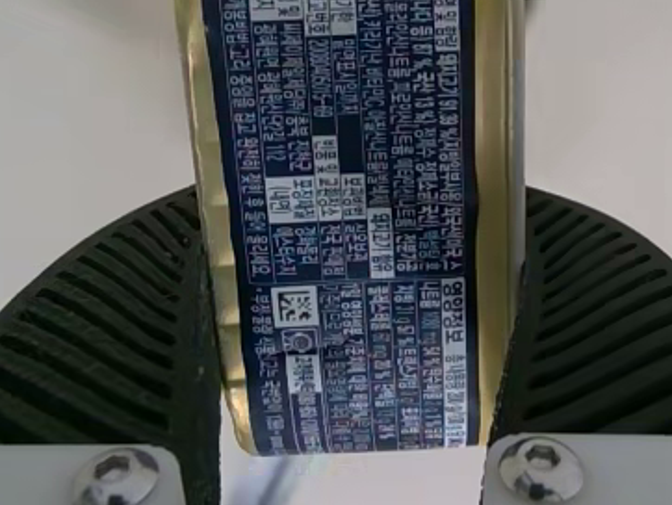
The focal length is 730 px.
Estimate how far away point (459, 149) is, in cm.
10.0
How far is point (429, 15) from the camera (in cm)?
9.6
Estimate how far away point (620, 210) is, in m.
0.25
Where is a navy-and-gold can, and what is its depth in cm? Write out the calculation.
Pixel: (349, 45)
Edge pixels: (200, 198), (521, 166)
Size in the image = √((521 − 200)² + (198 − 166)²) = 323 px
Actual size ≈ 4.5 cm
Distance from the camera = focal length × actual size ÷ size in the image = 730 × 4.5 ÷ 323 = 10.2 cm
